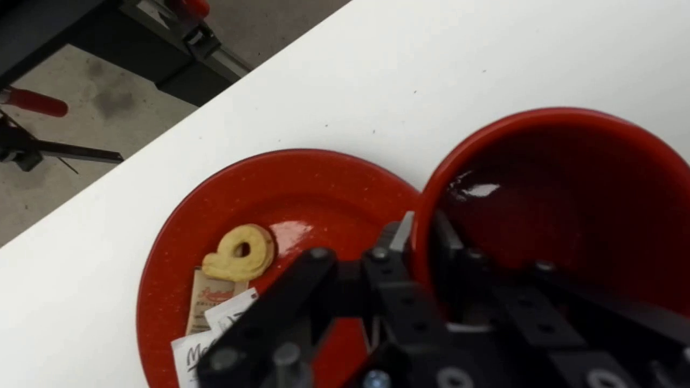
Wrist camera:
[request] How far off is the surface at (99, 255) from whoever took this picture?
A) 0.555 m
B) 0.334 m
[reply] B
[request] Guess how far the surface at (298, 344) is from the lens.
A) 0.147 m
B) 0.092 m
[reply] B
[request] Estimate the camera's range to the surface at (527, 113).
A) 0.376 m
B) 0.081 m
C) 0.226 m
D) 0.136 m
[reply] D
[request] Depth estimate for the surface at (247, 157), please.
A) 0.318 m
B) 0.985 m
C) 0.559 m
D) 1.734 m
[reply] A
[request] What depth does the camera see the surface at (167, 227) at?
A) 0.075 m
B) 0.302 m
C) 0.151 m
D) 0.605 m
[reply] B
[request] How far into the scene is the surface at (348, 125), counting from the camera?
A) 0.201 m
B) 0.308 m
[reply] B
